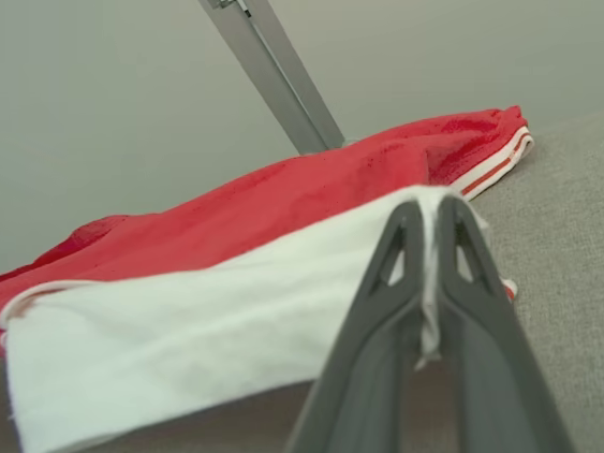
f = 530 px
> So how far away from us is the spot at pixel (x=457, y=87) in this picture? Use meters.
about 0.646 meters
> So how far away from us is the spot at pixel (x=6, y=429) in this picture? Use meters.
about 0.374 meters
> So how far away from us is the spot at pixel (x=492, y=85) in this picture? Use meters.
about 0.631 meters
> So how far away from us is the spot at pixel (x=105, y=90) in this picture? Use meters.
about 0.777 meters
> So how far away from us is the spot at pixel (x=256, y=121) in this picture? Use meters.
about 0.758 meters
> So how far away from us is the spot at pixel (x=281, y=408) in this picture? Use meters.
about 0.264 meters
